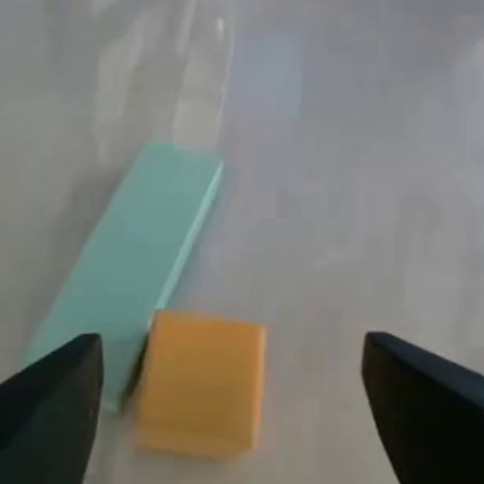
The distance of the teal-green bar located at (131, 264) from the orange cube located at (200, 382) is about 0.045 m.
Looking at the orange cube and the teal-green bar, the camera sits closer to the orange cube.
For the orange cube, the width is 0.029 m.
